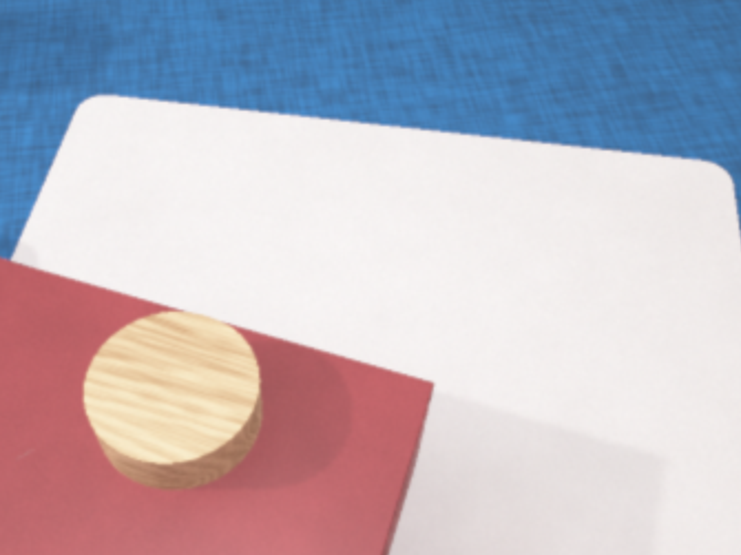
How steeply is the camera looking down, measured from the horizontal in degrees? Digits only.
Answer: 53
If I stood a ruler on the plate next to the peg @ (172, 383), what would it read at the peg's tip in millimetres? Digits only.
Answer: 17
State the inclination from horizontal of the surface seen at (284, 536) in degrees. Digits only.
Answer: 0
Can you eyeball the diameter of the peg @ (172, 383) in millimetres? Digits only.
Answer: 46
